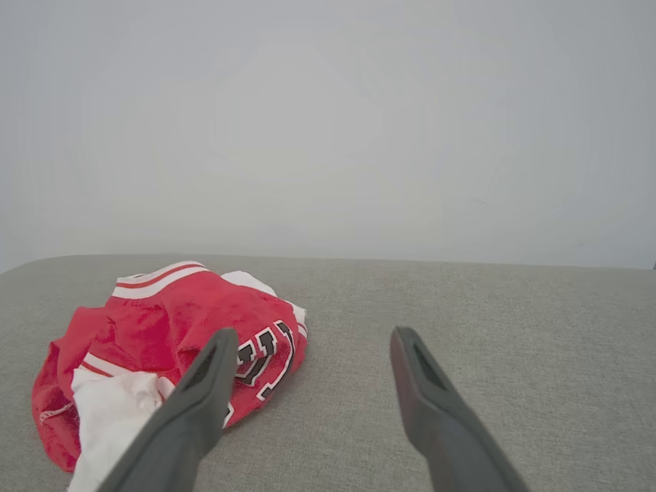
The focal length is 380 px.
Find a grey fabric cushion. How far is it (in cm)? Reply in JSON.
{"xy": [619, 368], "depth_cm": 26.8}
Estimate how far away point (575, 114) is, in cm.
46.1
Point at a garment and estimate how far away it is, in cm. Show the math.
Location: (128, 347)
Opposite edges: (39, 430), (275, 295)
Size in the image = sqrt((275 - 39)^2 + (430 - 295)^2) = 272 px
True size ≈ 19.5 cm
Distance = focal length * true size / size in the image = 380 * 19.5 / 272 = 27.2 cm
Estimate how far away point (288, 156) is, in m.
0.574
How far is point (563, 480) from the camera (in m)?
0.209
